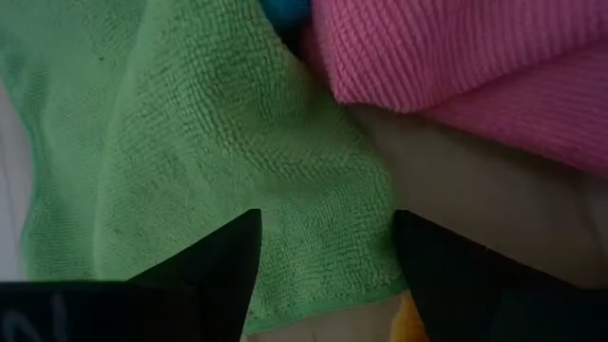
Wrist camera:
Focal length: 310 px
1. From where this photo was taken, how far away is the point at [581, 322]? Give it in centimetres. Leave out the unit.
4.3
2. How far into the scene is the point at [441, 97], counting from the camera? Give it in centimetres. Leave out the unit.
8.6
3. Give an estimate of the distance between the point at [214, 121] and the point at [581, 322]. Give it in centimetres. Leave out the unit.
10.4
